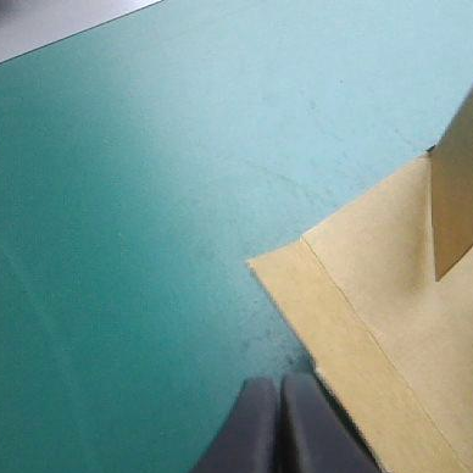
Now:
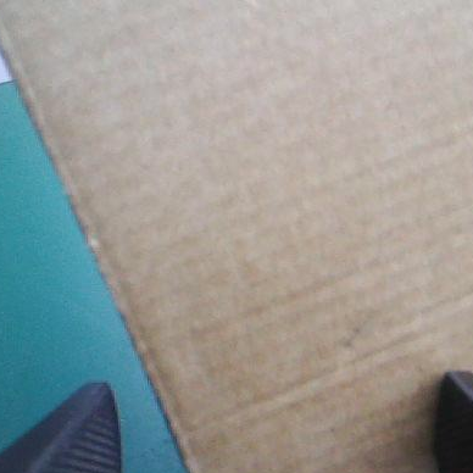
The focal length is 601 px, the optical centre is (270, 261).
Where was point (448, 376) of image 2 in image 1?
on the gripper
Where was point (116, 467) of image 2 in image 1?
on the gripper
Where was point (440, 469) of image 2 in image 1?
on the gripper
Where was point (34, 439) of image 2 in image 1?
on the gripper
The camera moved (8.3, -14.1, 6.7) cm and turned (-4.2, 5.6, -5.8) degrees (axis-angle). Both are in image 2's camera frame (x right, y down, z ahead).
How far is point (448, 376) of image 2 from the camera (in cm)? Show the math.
In image 1: it moves with the camera, so can't triangulate
Depth ~ 11.3 cm
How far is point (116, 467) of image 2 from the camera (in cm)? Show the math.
In image 1: it moves with the camera, so can't triangulate
Depth ~ 11.5 cm
